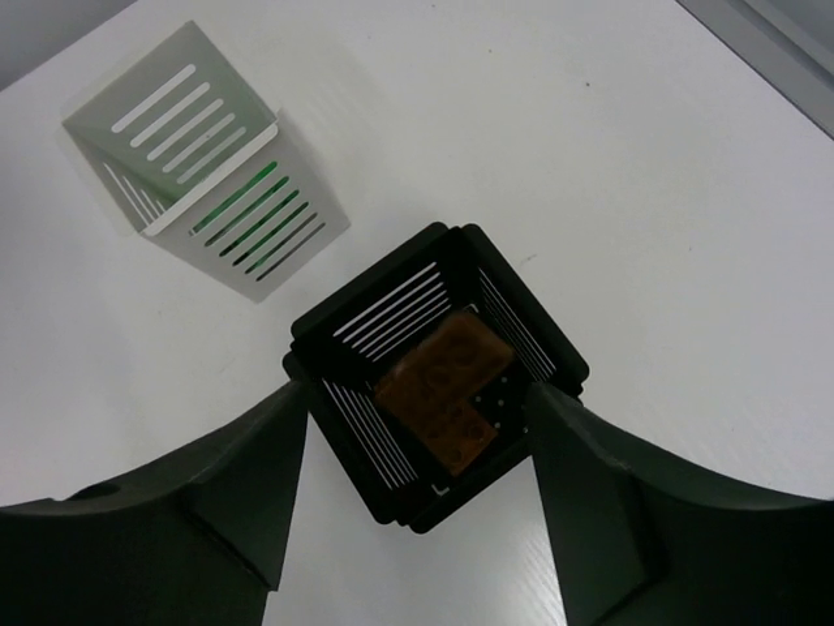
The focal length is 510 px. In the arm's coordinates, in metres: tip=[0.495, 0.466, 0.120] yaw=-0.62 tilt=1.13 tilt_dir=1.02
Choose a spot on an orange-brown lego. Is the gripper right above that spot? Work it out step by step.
Orange-brown lego: at (443, 378)
Where the gripper would land: (451, 423)
Error right in the image: about -0.003 m
Error up in the image: about 0.023 m
Image right, in the arm's axes = (cos(yaw), sin(yaw)) = (cos(-0.62), sin(-0.62)) = (0.814, -0.581)
Image up, in the arm's axes = (-sin(yaw), cos(yaw)) = (0.581, 0.814)
Move = error right * image right + error up * image up = -0.003 * (0.814, -0.581) + 0.023 * (0.581, 0.814) = (0.011, 0.020) m
Goal = tip + move = (0.495, 0.466) + (0.011, 0.020) = (0.506, 0.486) m
Distance to move = sqrt(0.011^2 + 0.020^2) = 0.023 m
Lined up (within 0.02 m)? 0.023 >= 0.02, so no
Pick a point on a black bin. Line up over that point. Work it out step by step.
Black bin: at (379, 314)
Where the gripper would land: (451, 423)
Error right in the image: about -0.023 m
Error up in the image: about 0.040 m
Image right, in the arm's axes = (cos(yaw), sin(yaw)) = (cos(-0.62), sin(-0.62)) = (0.814, -0.581)
Image up, in the arm's axes = (-sin(yaw), cos(yaw)) = (0.581, 0.814)
Move = error right * image right + error up * image up = -0.023 * (0.814, -0.581) + 0.040 * (0.581, 0.814) = (0.005, 0.046) m
Goal = tip + move = (0.495, 0.466) + (0.005, 0.046) = (0.500, 0.512) m
Distance to move = sqrt(0.005^2 + 0.046^2) = 0.046 m
Lined up before moving (within 0.02 m)? 0.046 >= 0.02, so no
